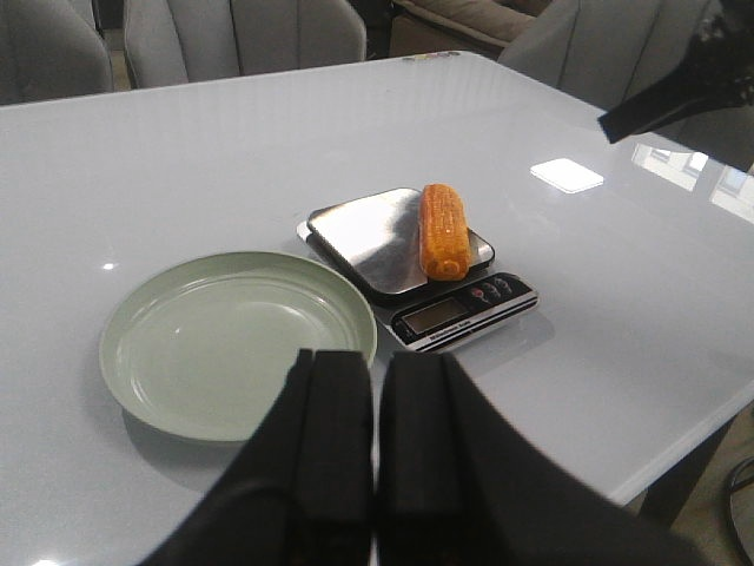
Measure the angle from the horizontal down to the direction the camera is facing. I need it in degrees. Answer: 39
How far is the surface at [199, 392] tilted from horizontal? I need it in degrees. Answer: 2
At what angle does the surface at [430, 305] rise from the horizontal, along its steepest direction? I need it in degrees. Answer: 2
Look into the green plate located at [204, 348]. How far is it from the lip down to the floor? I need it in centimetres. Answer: 2.1
